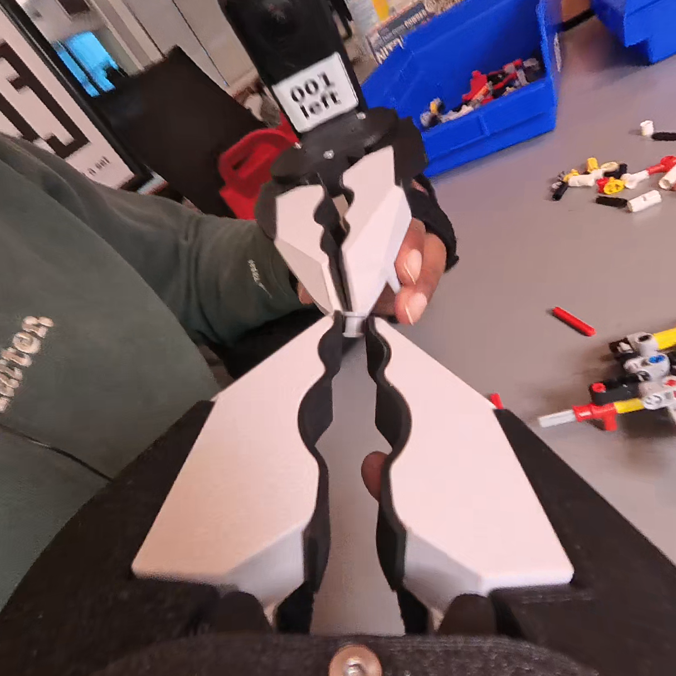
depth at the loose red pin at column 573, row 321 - 0.24 m
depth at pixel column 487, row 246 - 0.35 m
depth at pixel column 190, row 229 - 0.44 m
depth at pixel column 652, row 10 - 0.39 m
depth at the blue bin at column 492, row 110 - 0.42 m
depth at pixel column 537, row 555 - 0.06 m
